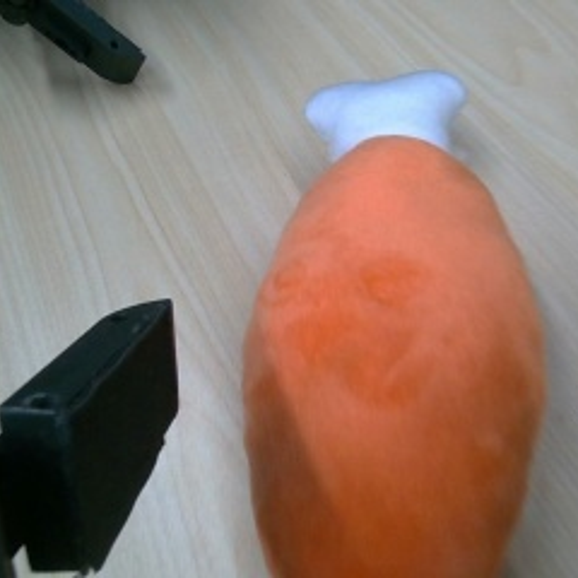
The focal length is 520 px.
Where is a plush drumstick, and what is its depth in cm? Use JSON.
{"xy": [396, 396], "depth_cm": 10.7}
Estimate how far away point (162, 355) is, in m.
0.091
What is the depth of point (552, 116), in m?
0.202
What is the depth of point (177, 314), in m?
0.179
